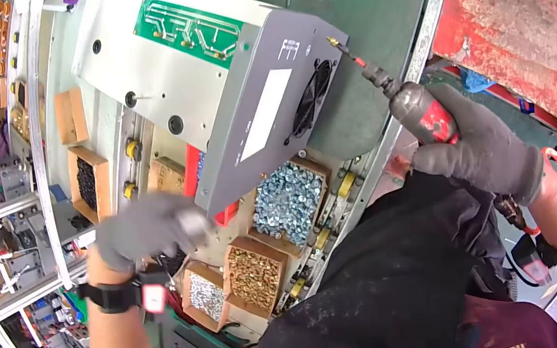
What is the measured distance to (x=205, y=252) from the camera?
2.844ft

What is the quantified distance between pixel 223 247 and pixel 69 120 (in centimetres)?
67.1

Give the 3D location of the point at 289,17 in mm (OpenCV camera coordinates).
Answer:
(10, -121, 213)

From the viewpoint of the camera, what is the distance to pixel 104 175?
0.816 m

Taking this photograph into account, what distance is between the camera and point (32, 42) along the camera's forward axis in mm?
394

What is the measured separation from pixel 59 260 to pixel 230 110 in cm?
84.3

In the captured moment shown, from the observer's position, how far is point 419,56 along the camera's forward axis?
40.9 cm

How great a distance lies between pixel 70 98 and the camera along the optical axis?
0.793 metres

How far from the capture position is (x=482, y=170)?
0.698ft

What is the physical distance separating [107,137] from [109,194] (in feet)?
0.599

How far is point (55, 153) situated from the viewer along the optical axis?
39.29 inches

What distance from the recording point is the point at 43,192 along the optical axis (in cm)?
57.6

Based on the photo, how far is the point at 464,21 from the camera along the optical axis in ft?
1.203

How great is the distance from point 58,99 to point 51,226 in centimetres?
46.5

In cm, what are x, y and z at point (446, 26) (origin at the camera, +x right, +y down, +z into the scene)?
(26.8, -22.2, 37.9)

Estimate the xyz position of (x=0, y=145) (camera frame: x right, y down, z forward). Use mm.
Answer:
(-1687, -128, 1259)
